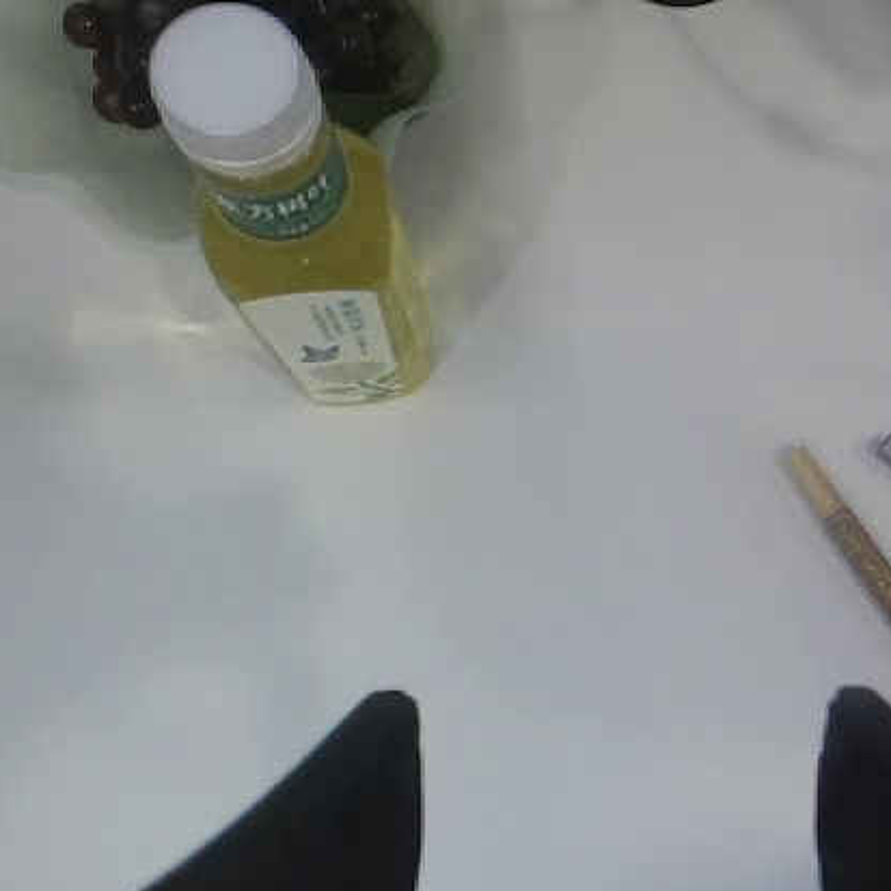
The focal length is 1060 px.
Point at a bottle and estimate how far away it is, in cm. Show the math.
Position in the image: (303, 238)
Edge pixels: (200, 233), (385, 173)
Apparent size = sqrt((385 - 200)**2 + (233 - 173)**2) = 194 px
Physical size ~ 6.0 cm
Distance from the camera = focal length * physical size / apparent size = 1060 * 6.0 / 194 = 32.8 cm
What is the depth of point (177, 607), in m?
0.440
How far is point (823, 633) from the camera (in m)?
0.454
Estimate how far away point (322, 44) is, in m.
0.438
